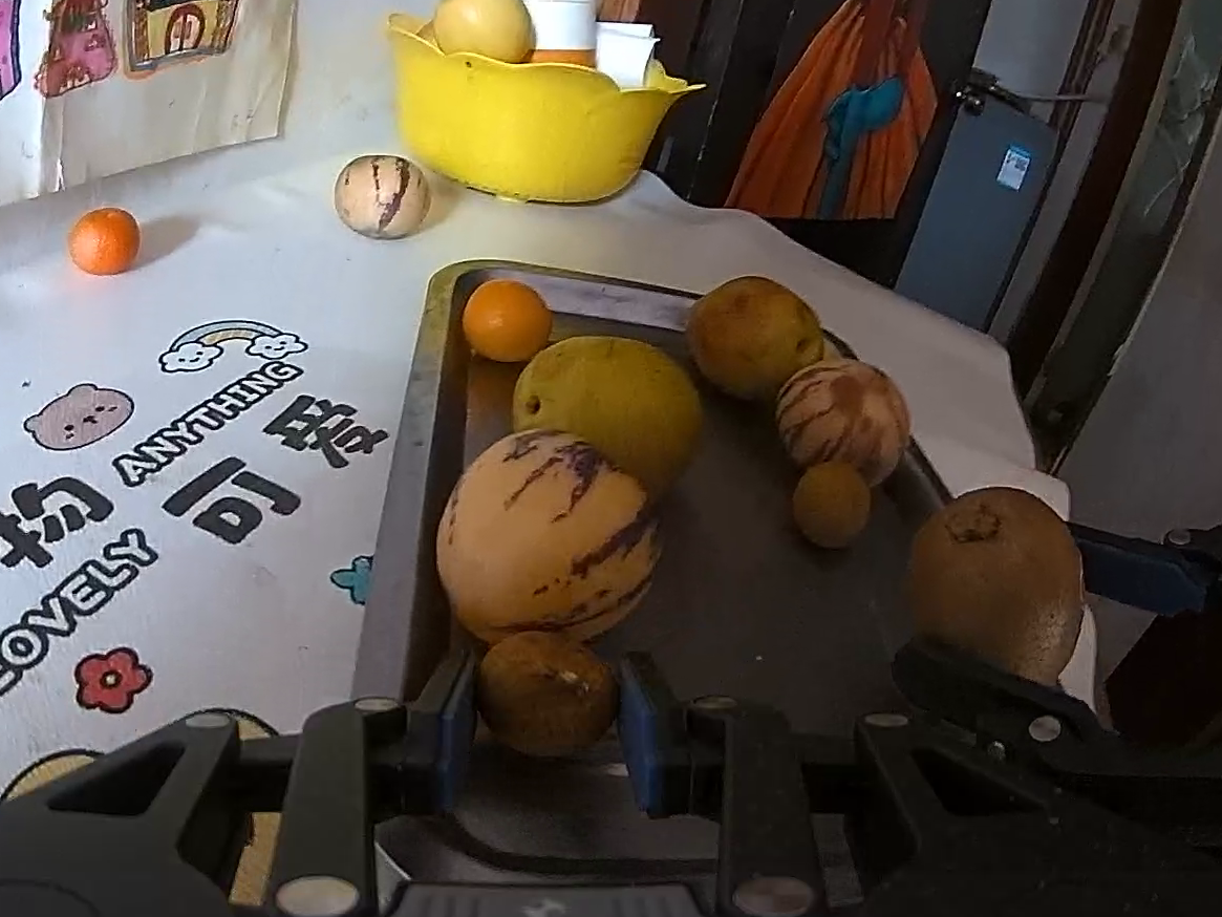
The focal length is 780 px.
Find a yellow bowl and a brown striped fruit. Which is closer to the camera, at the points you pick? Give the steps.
Yellow bowl: pixel (523, 131), depth ≈ 42.3 cm
Brown striped fruit: pixel (547, 534), depth ≈ 16.7 cm
Compare the depths: 16.7 < 42.3
Answer: brown striped fruit
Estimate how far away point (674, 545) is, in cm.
24.0
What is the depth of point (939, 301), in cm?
163.2
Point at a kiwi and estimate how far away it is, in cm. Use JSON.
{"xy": [995, 562], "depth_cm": 15.9}
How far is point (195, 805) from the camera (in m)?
0.073
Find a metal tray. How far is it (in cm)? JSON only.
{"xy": [762, 615], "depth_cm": 22.2}
